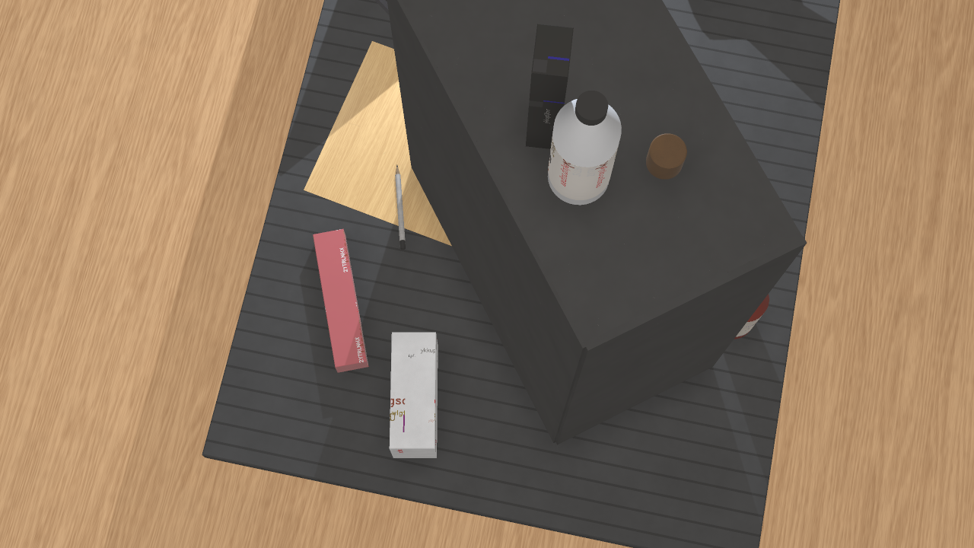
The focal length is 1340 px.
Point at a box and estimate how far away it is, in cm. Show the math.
Location: (340, 301)
Edge pixels: (328, 231), (352, 369)
Apparent size = sqrt((352 - 328)**2 + (369 - 231)**2) = 140 px
Real size ~ 21.3 cm
Distance = focal length * real size / apparent size = 1340 * 21.3 / 140 = 203.9 cm
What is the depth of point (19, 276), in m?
2.816
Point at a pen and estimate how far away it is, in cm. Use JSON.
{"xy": [399, 209], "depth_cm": 203.8}
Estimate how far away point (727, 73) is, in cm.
211.2
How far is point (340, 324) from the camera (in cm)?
195.8
